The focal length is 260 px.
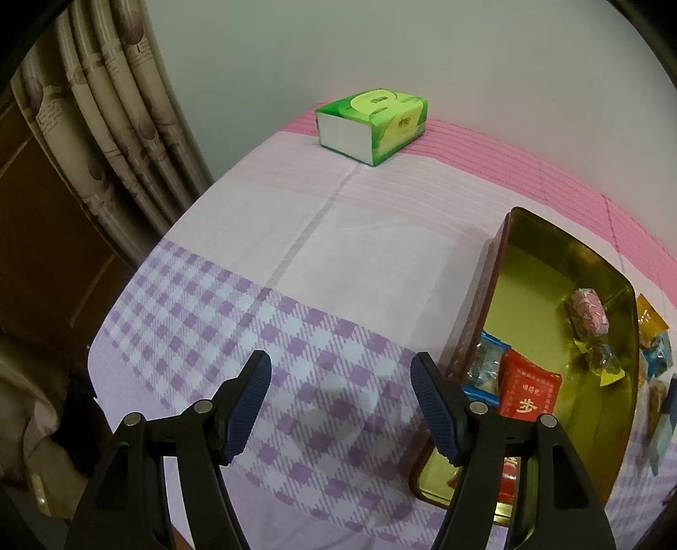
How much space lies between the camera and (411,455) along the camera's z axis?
0.459 ft

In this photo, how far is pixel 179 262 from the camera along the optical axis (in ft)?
0.78

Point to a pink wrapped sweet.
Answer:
(588, 314)

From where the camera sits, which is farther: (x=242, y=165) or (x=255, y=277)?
(x=242, y=165)

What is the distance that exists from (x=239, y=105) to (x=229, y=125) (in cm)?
9.1

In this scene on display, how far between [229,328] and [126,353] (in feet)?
0.42

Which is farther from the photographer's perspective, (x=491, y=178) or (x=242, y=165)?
(x=242, y=165)

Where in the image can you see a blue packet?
(487, 367)

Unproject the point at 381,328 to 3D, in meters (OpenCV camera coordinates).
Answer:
(0.032, 0.031, 0.187)

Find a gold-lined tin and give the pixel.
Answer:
(499, 271)

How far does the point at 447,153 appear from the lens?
0.30m

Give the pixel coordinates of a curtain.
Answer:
[106, 106]

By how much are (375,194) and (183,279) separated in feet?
0.70

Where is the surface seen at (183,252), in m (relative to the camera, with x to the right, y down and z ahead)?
(-0.166, -0.037, 0.245)

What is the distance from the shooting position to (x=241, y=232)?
24.9 cm

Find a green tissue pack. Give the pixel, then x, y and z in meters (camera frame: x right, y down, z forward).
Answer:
[372,123], at (0.038, -0.179, 0.243)

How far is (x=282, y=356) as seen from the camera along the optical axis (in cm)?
18.2

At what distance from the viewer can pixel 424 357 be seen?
0.10 m

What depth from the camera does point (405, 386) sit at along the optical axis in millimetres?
164

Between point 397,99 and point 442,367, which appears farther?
point 397,99

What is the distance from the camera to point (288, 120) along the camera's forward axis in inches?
19.39

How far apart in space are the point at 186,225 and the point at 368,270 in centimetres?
22.1

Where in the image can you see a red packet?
(529, 393)
